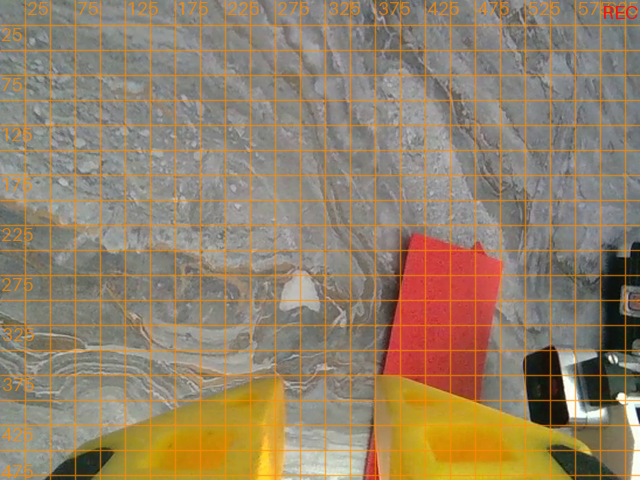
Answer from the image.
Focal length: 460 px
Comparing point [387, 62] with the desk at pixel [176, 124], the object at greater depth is point [387, 62].
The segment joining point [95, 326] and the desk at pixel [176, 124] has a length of 0.074 metres.
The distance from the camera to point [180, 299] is 0.165 metres.
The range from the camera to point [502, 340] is 0.306 metres.
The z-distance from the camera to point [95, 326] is 0.147 metres.
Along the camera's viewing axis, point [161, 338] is 0.161 metres out.
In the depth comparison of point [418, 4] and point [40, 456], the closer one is point [40, 456].
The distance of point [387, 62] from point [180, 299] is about 0.154 metres.
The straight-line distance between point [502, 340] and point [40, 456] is 0.266 metres.
